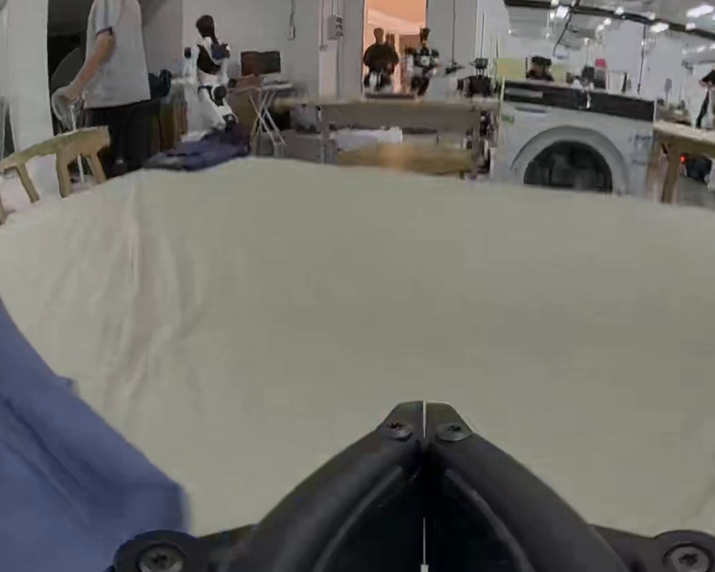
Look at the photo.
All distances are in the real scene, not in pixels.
How distant is the spot at pixel [121, 341] from the spot at pixel [523, 238]? 60 centimeters
Let me check the distance from the spot at pixel [630, 323] to the spot at pixel [232, 129]. 394 centimeters
Is the spot at pixel [523, 238] nearer to the point the photo was taken from than the spot at pixel [685, 195]? yes
Now find how far the spot at pixel [573, 286] is from the spot at pixel [685, 195]. 410 centimeters
Would you say the spot at pixel [232, 129] or the spot at pixel [573, 286] is farther from the camera? the spot at pixel [232, 129]
